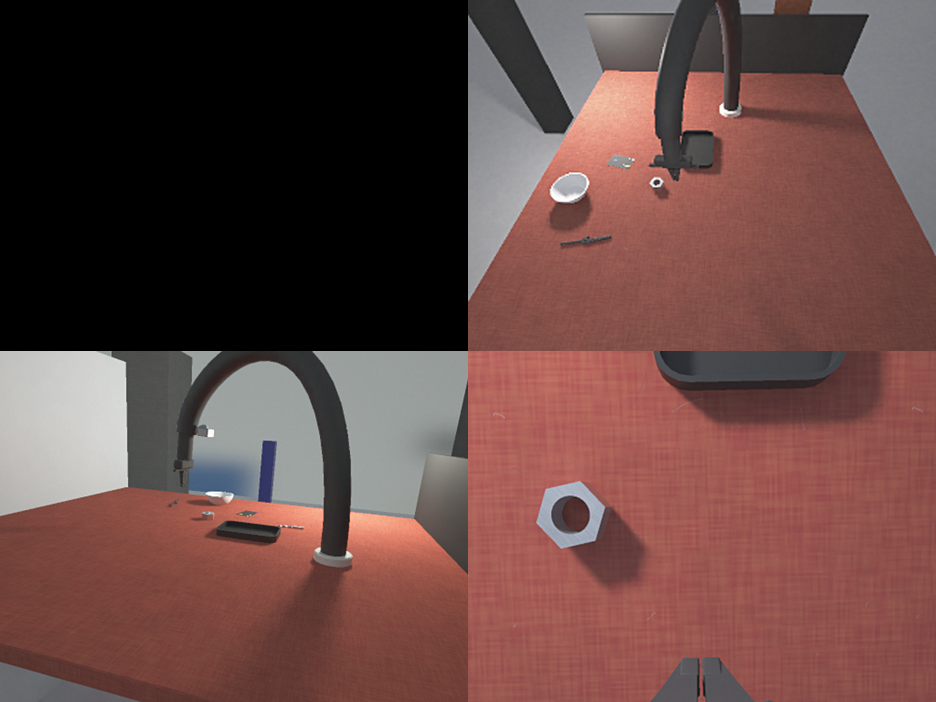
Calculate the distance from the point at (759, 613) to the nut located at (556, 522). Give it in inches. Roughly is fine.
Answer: Approximately 6 inches
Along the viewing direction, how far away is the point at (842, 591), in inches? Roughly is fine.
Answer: Approximately 11 inches
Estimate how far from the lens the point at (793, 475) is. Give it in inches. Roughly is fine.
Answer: Approximately 10 inches
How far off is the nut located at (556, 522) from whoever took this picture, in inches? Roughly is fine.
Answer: Approximately 10 inches
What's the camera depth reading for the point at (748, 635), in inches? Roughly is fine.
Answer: Approximately 11 inches
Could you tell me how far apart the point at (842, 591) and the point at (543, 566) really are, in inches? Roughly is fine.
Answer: Approximately 8 inches
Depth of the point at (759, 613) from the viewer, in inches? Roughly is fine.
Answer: Approximately 11 inches
